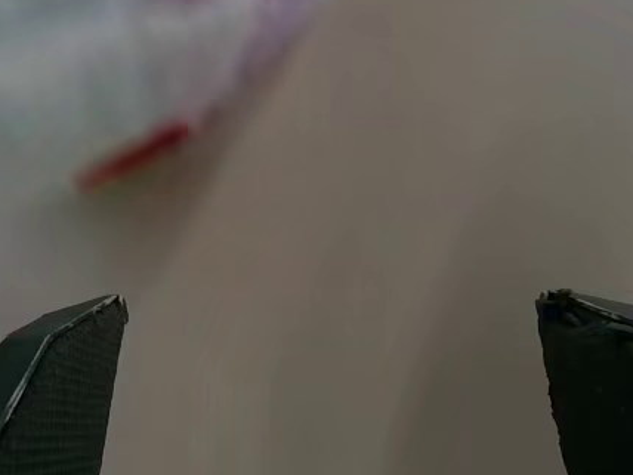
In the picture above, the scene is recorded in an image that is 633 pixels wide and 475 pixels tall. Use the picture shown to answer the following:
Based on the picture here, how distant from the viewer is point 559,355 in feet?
0.311

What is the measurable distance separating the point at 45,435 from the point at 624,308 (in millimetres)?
79

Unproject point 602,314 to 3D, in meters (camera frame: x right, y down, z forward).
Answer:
(0.040, 0.011, 0.084)

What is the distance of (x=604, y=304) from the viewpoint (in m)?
0.089

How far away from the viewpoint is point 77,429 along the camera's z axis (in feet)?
0.252

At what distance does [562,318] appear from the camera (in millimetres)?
94

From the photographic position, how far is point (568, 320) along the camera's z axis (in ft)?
0.304

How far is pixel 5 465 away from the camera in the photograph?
0.189 ft

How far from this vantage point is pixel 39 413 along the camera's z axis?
65 millimetres

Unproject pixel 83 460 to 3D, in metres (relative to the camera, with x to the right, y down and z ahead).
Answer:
(-0.033, 0.031, 0.078)

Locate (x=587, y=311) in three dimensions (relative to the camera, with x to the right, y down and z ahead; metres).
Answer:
(0.040, 0.011, 0.088)

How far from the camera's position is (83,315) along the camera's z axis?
0.083m

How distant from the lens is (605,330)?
8.2cm
